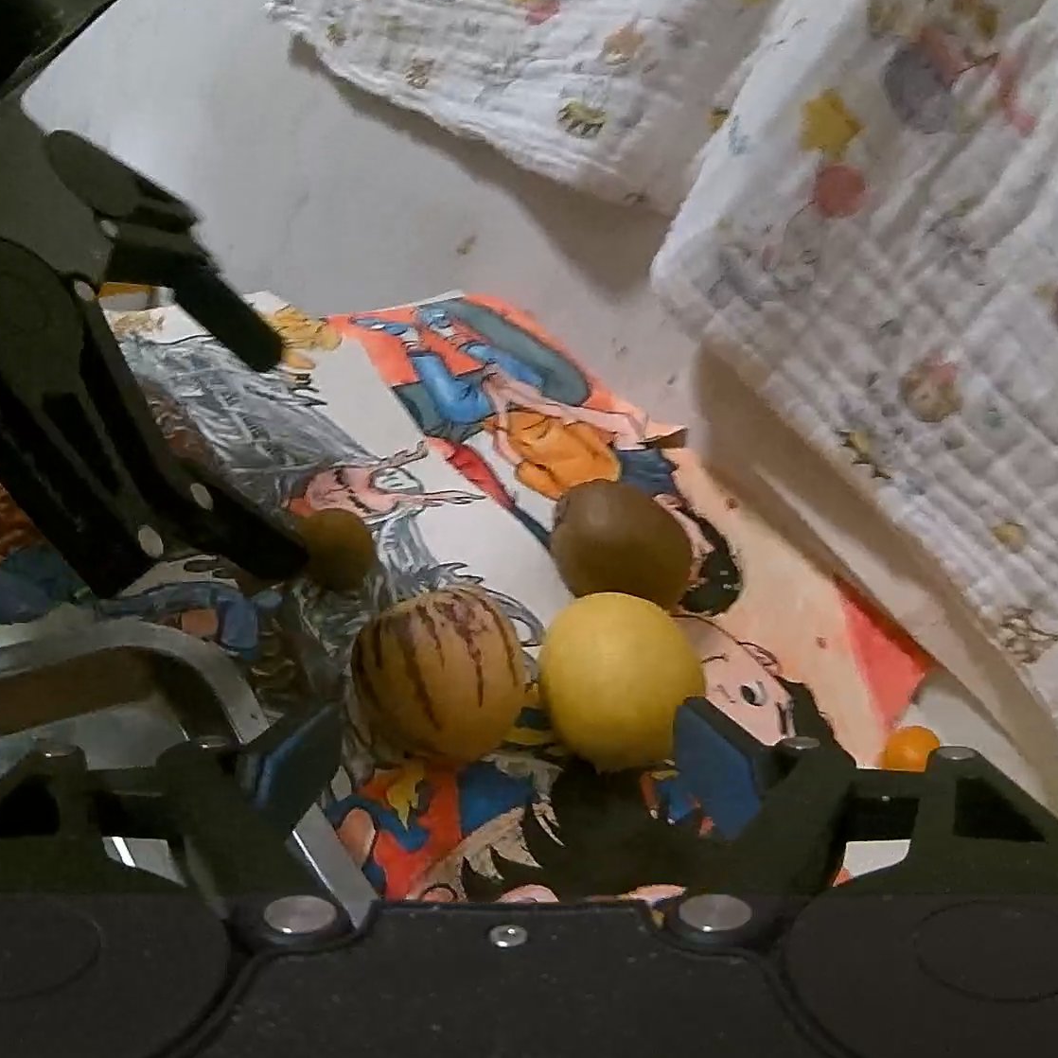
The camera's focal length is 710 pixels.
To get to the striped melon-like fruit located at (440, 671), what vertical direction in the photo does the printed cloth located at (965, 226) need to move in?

down

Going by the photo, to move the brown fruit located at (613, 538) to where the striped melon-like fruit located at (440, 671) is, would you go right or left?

left

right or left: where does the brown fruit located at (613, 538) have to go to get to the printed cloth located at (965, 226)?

right

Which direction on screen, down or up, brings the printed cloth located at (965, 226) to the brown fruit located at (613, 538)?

down

